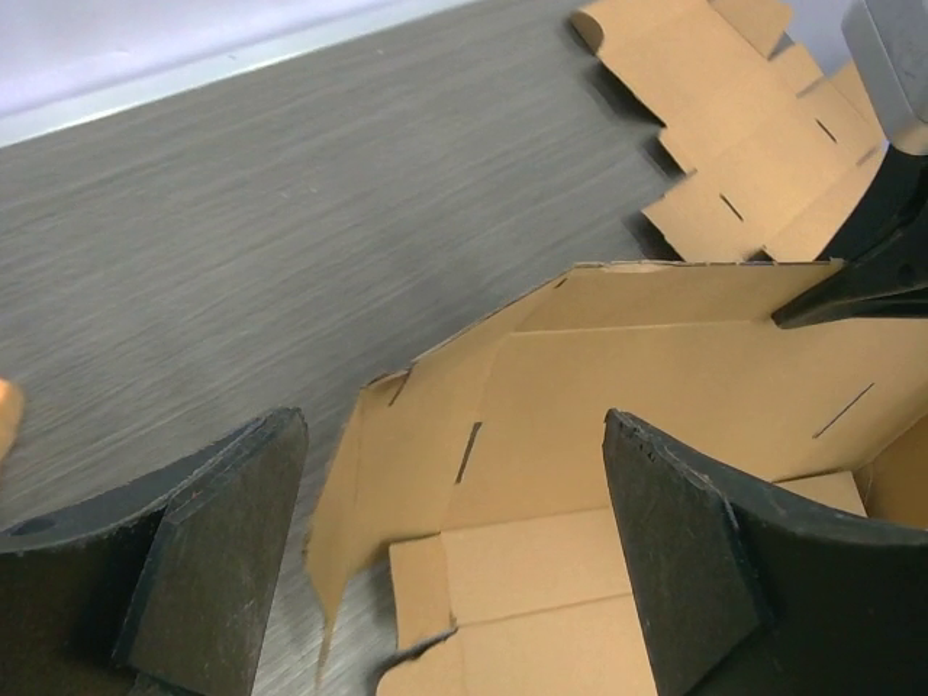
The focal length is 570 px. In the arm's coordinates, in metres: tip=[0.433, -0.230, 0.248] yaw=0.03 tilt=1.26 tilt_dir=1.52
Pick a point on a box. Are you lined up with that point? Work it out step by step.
Box: at (469, 471)
Going straight down, the gripper lands at: (387, 494)
Gap right in the picture ≈ 0.044 m
Gap up in the picture ≈ 0.014 m
Picture right, in the arm's axes = (cos(yaw), sin(yaw)) = (cos(0.03), sin(0.03)) = (1.000, 0.030)
Picture up, in the arm's axes = (-sin(yaw), cos(yaw)) = (-0.030, 1.000)
Move = gap right × picture right + gap up × picture up = 0.044 × (1.000, 0.030) + 0.014 × (-0.030, 1.000) = (0.044, 0.015) m
New position = tip + move = (0.433, -0.230) + (0.044, 0.015) = (0.477, -0.215) m
Length of the move = √(0.044² + 0.015²) = 0.046 m
Lined up (within 0.02 m)? 0.046 ≥ 0.02, so no
